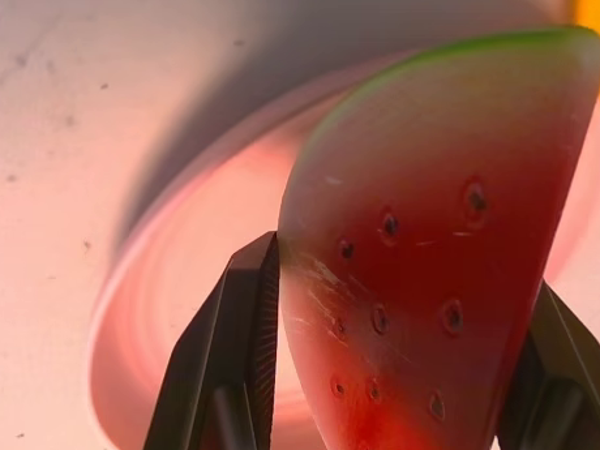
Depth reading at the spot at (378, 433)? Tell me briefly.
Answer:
The depth is 10.9 cm.
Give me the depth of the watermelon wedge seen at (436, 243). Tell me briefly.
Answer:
Somewhere near 8.4 cm.
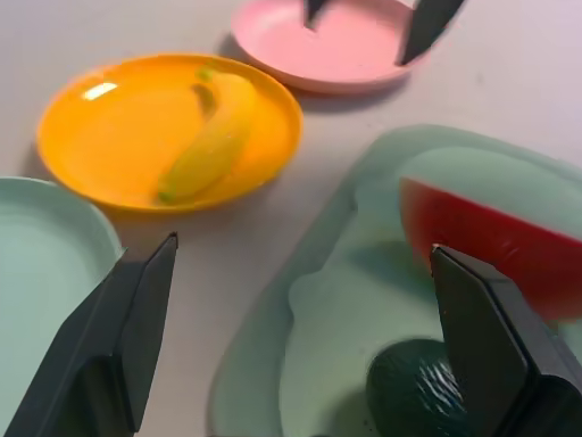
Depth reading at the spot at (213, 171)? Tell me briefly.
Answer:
The depth is 30.5 cm.
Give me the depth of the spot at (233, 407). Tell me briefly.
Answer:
Somewhere near 20.9 cm.
